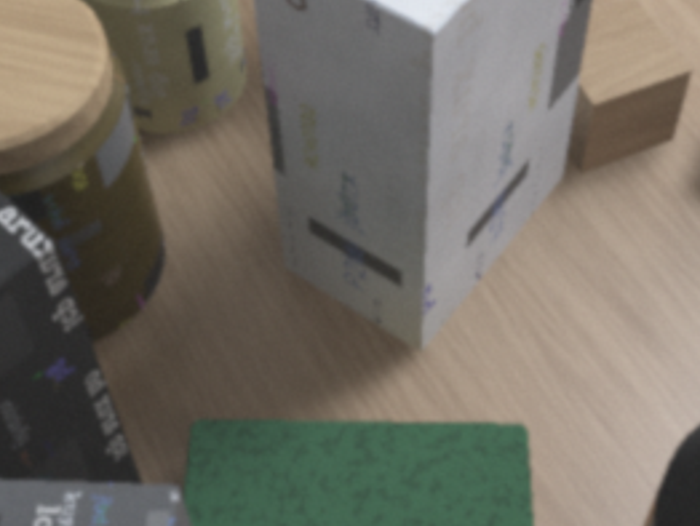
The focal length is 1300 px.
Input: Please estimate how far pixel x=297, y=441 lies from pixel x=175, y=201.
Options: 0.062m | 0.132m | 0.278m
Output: 0.132m
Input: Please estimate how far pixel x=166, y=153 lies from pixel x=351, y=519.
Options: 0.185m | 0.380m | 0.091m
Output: 0.185m
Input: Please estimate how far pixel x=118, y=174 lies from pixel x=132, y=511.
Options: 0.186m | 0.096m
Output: 0.186m
